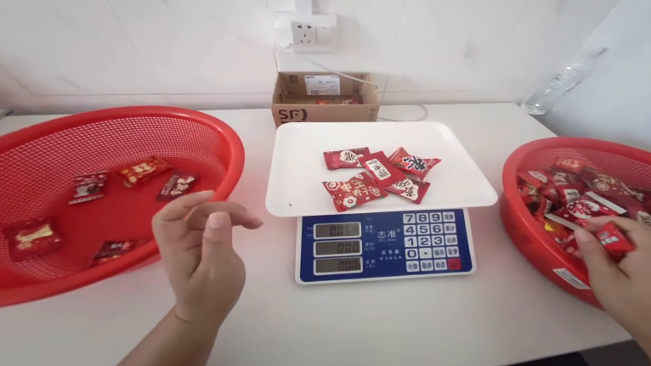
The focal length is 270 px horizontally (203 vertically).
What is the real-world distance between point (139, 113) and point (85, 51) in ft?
0.845

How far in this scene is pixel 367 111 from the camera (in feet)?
1.569

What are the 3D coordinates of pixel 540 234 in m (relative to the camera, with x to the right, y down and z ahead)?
(0.243, 0.076, 0.304)

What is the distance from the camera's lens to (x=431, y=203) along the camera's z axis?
34.5cm

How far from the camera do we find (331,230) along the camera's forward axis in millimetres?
368

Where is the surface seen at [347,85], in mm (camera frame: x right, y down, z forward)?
(51, -297, 572)

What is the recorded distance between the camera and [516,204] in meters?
0.327

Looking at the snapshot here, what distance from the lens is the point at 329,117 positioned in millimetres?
492

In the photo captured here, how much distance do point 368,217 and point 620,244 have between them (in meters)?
0.245

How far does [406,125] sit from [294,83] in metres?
0.293

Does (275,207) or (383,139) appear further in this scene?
(383,139)

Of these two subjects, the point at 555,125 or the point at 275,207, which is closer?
the point at 275,207

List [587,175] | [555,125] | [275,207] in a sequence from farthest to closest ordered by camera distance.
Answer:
[555,125], [587,175], [275,207]

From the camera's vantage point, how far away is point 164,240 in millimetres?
227

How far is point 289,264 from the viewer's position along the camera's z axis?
1.205 feet

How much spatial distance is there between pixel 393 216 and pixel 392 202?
0.035 meters

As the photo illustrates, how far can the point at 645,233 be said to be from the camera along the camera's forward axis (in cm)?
22.5

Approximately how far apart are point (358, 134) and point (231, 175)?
20.7 centimetres

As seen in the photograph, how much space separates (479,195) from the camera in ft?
1.137

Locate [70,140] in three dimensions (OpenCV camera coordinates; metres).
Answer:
(-0.430, -0.098, 0.486)

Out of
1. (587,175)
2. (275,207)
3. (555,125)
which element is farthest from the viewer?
(555,125)

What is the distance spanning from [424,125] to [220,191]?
34.4cm
